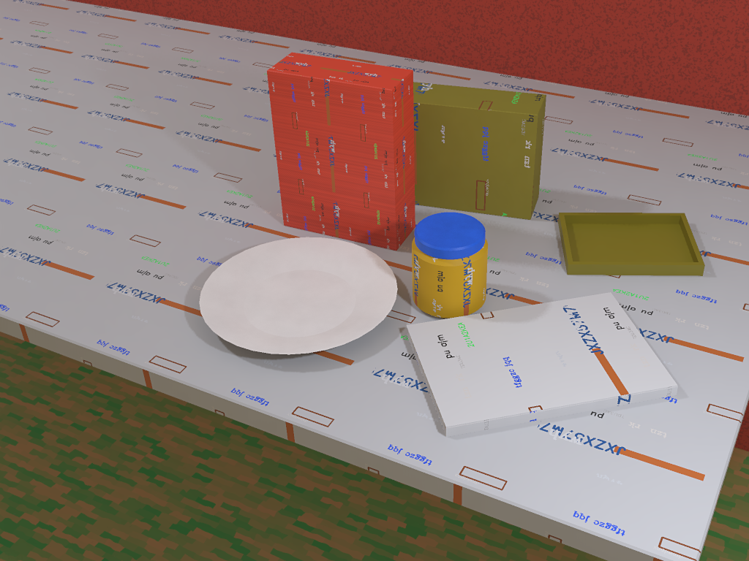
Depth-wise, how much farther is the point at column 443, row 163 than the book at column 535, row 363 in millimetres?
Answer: 243
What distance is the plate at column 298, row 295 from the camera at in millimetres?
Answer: 1097
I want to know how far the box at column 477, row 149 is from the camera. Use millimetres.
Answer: 1185
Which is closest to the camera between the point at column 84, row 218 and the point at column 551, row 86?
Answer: point at column 84, row 218
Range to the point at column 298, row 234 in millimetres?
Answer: 1212
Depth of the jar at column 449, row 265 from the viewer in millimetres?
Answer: 1007
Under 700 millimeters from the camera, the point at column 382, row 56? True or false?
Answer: false
